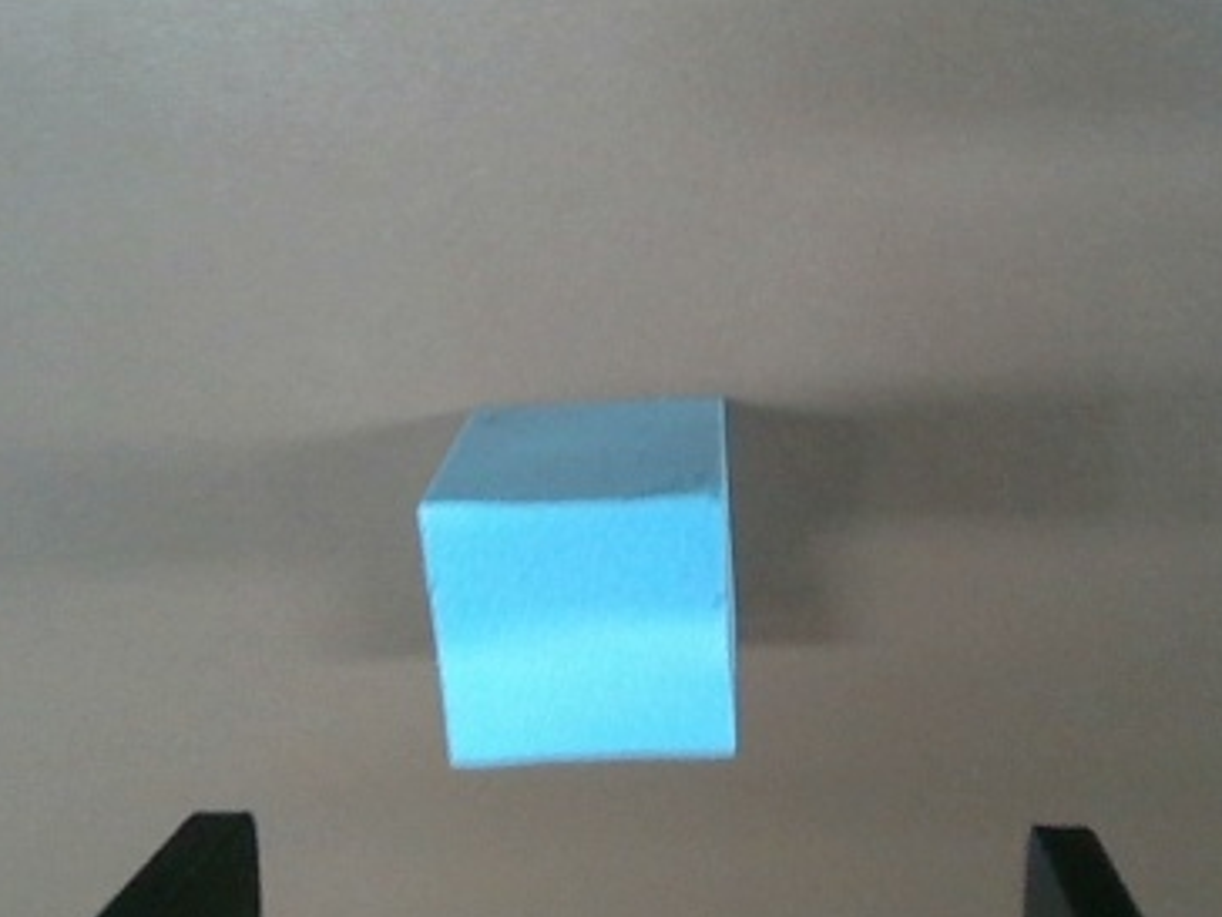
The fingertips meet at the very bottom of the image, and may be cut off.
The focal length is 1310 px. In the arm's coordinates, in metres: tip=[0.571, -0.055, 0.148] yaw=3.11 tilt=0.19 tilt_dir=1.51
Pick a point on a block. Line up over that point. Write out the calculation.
Block: pixel (585, 582)
Going straight down, the gripper lands at: (674, 596)
Offset right in the picture ~ -0.017 m
Offset up in the picture ~ 0.003 m
Picture right, in the arm's axes = (cos(yaw), sin(yaw)) = (cos(3.11), sin(3.11)) = (-1.000, 0.032)
Picture up, in the arm's axes = (-sin(yaw), cos(yaw)) = (-0.032, -1.000)
Move = offset right * picture right + offset up * picture up = -0.017 * (-1.000, 0.032) + 0.003 * (-0.032, -1.000) = (0.017, -0.004) m
New position = tip + move = (0.571, -0.055) + (0.017, -0.004) = (0.588, -0.059) m
Distance to move = sqrt(0.017**2 + (-0.004)**2) = 0.017 m
Lined up to begin with (within 0.02 m)? 0.017 < 0.02, so yes
